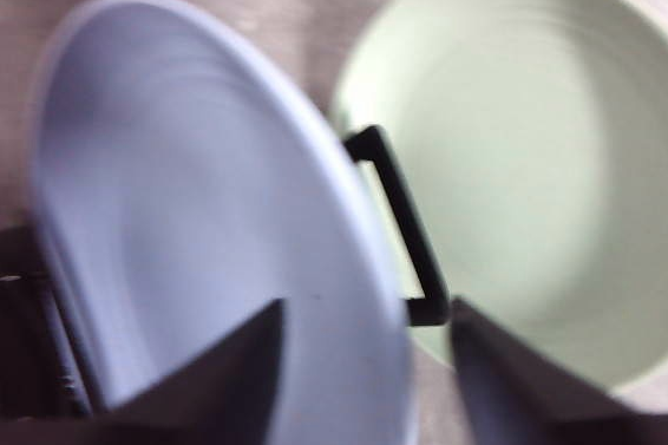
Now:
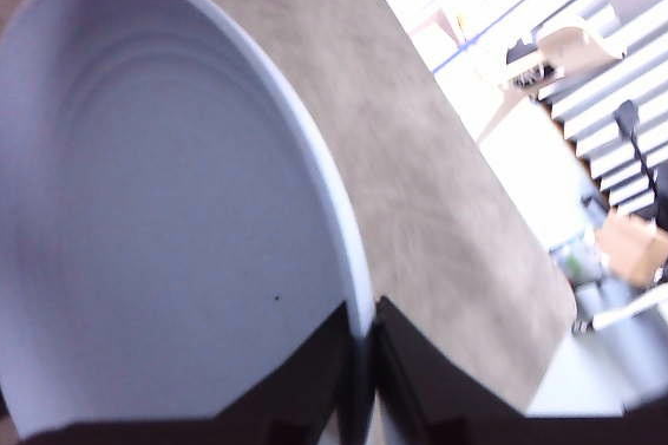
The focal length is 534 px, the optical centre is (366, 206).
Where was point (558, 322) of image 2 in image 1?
out of view
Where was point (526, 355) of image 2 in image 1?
out of view
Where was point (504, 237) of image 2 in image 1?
out of view
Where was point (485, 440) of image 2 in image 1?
on the gripper
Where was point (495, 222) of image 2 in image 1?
out of view
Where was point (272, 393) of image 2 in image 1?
on the gripper
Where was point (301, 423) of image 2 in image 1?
on the gripper
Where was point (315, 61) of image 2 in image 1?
out of view
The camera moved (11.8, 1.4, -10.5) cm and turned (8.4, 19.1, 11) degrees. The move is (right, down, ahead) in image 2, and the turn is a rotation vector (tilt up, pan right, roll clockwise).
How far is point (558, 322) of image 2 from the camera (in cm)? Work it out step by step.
Match in image 1: out of view, so can't triangulate
Depth by eye ≈ 85.8 cm
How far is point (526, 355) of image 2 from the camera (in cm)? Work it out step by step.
Match in image 1: out of view, so can't triangulate
Depth by eye ≈ 76.2 cm
